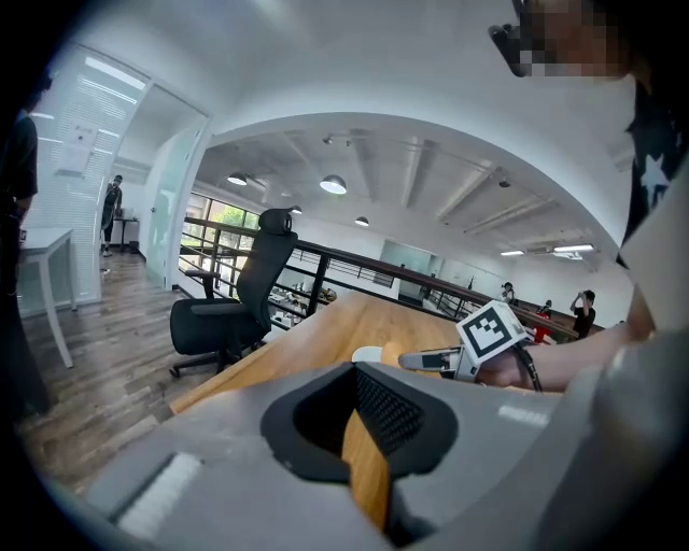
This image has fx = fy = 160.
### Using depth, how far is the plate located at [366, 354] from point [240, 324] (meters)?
0.75

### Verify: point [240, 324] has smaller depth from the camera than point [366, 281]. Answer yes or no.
Yes

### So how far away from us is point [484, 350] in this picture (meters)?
0.17

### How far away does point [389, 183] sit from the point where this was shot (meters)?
4.37

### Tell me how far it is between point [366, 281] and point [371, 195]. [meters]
3.31

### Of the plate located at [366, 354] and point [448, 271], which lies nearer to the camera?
plate located at [366, 354]

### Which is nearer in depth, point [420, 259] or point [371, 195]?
point [371, 195]

